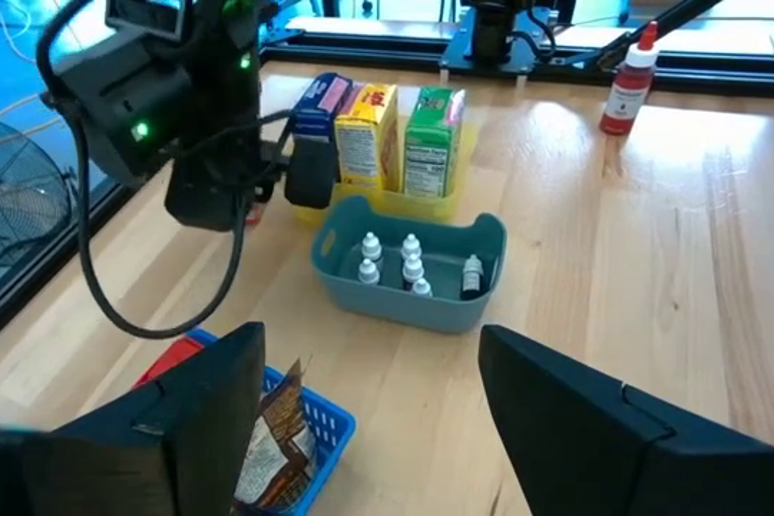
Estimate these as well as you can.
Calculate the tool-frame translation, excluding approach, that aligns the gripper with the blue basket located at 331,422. left 0.8 centimetres, then down 14.9 centimetres
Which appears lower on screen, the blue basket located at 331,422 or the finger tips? the blue basket located at 331,422
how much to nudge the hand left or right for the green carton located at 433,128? right 7.6 centimetres
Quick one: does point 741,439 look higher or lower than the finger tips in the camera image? lower
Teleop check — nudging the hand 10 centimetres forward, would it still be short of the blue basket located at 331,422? yes
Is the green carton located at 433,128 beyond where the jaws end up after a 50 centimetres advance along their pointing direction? no
